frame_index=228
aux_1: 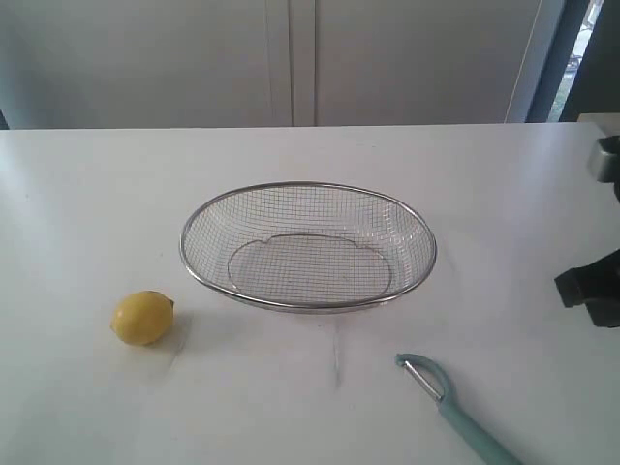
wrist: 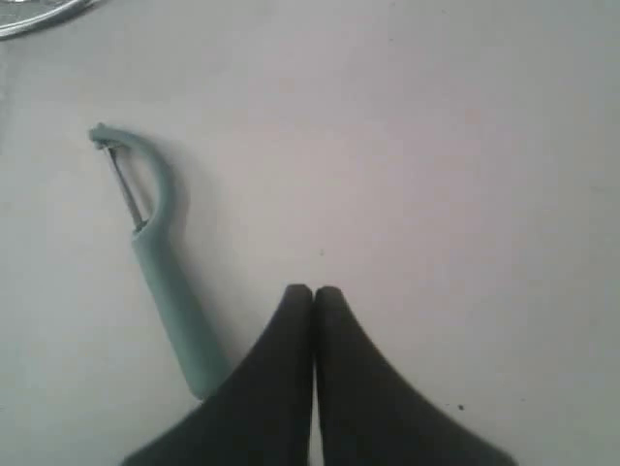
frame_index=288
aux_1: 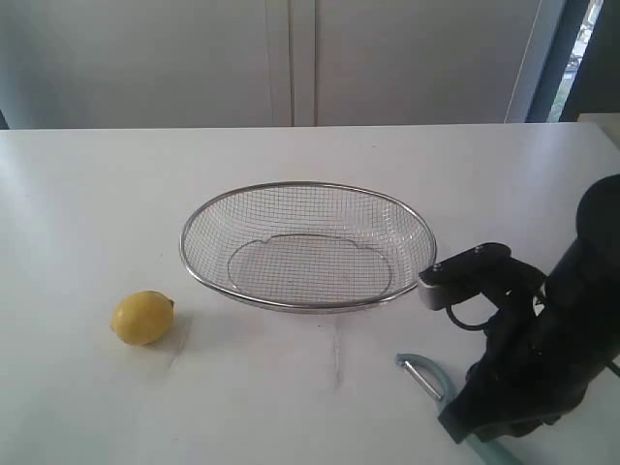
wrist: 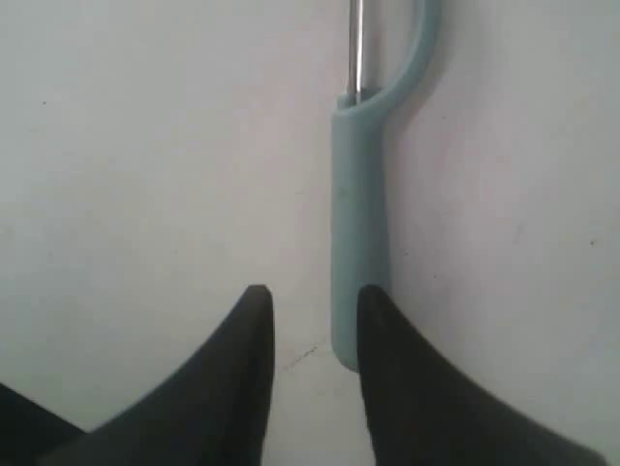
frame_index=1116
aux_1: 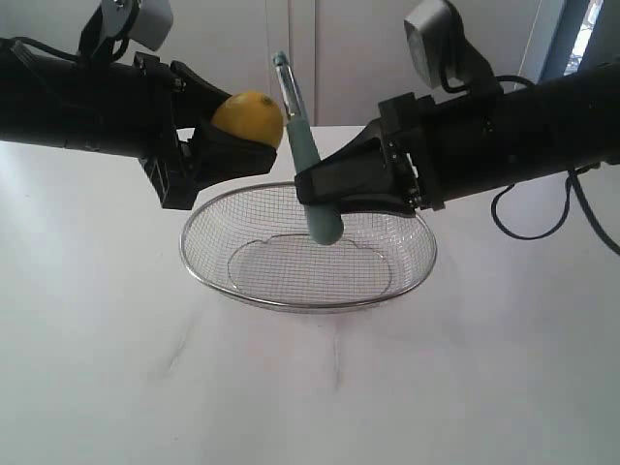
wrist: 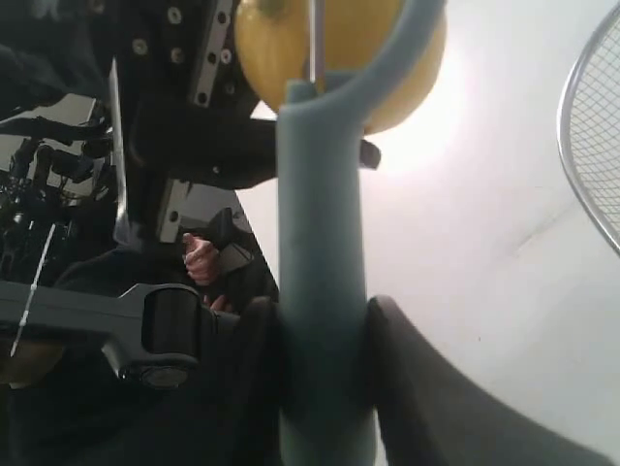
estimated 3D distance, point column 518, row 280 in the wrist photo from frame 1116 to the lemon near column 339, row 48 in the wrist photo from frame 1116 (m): 0.30
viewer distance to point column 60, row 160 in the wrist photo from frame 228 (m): 0.27
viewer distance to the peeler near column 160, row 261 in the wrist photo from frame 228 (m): 0.26
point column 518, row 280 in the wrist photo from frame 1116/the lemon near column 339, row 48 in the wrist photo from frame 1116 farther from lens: point column 518, row 280 in the wrist photo from frame 1116
